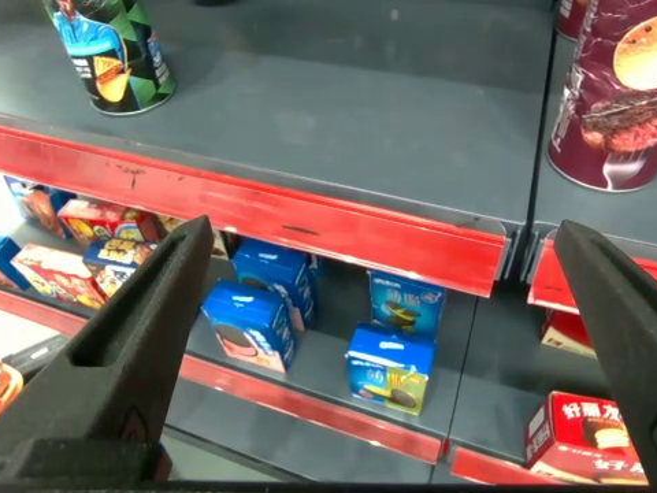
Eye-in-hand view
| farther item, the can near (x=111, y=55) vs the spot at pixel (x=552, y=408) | spot at pixel (x=552, y=408) |
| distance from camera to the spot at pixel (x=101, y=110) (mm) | 366 |
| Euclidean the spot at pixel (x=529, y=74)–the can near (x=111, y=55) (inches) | 13 |
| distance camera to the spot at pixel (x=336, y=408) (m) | 0.61 |
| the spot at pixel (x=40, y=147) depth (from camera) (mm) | 359 |
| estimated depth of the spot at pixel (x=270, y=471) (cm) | 90 |
